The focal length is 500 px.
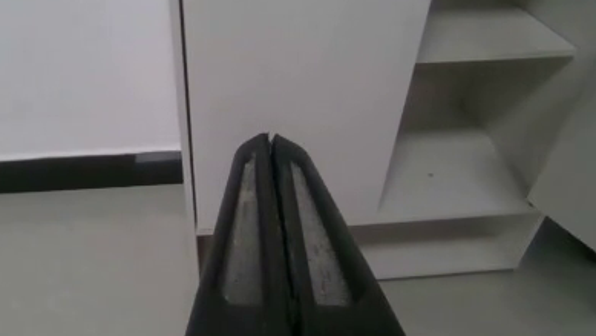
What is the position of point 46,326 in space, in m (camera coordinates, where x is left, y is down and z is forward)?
(0.301, 0.190, 0.557)

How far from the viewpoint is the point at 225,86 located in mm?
436

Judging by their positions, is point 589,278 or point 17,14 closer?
point 17,14

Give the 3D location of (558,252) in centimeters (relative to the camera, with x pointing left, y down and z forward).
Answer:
(-36.7, 12.1, 76.4)

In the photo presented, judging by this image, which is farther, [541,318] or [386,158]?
[541,318]

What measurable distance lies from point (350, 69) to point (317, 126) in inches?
2.49

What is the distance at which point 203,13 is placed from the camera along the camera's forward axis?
1.277 feet

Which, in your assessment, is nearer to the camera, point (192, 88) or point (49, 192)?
point (192, 88)

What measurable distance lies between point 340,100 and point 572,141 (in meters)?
0.268

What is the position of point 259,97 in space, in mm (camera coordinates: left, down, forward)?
(37, -64, 451)

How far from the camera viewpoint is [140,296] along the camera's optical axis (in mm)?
604

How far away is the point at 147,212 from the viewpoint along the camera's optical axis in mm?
699

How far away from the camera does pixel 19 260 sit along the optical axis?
613mm

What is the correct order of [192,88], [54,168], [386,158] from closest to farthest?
[192,88] → [386,158] → [54,168]

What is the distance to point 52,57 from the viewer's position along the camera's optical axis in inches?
23.54

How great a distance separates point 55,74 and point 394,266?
0.517m

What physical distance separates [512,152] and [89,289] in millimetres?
565

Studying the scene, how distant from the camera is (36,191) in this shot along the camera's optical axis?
2.257 ft

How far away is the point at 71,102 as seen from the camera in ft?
2.091

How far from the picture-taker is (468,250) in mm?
735

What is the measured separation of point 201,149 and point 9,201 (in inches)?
15.66

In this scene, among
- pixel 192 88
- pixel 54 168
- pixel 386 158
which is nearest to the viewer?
pixel 192 88

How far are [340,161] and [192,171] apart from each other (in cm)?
15.3
